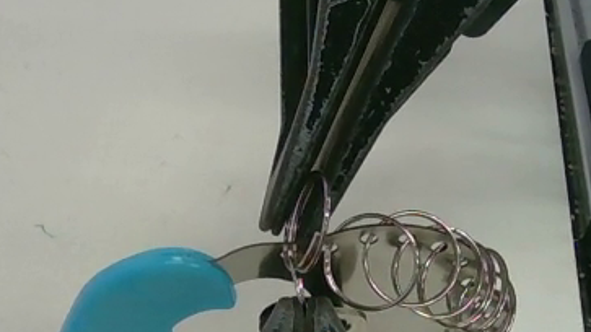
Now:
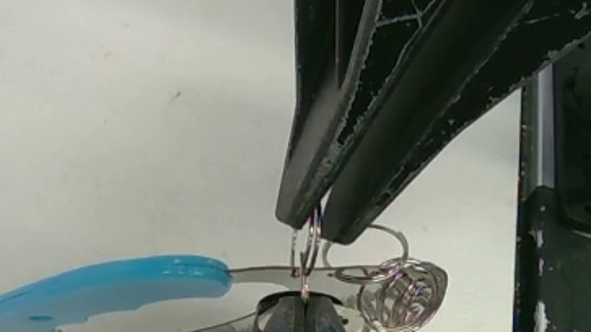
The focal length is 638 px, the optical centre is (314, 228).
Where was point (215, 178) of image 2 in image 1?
hidden
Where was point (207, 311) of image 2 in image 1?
out of view
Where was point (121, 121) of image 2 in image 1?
[179, 220]
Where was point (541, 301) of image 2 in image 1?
out of view
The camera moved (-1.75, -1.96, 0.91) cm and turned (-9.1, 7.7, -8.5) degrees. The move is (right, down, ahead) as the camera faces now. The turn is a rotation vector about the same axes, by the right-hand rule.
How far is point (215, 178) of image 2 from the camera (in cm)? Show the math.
Match in image 1: hidden, so can't triangulate
Depth by eye ≈ 33.9 cm
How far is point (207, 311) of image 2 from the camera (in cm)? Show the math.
Match in image 1: out of view, so can't triangulate
Depth by eye ≈ 30.1 cm
